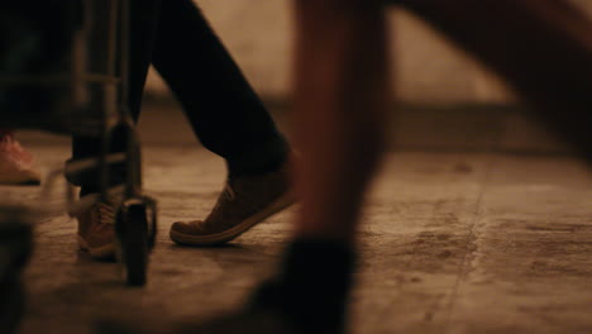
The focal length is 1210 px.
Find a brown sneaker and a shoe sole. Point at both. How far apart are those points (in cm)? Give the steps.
Brown sneaker: at (238, 209), depth: about 248.9 cm
Shoe sole: at (235, 229), depth: about 249.5 cm
Offset across the image: about 4.2 cm
Depth offset = 249.5 - 248.9 = 0.6 cm
Total distance = sqrt(offset across the image^2 + depth offset^2) = sqrt(4.2^2 + 0.6^2) = 4.2 cm
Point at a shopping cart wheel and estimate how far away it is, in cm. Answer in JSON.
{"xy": [133, 241], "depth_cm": 213.1}
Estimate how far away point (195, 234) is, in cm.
250.6
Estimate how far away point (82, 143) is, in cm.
234.3
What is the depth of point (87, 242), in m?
2.38
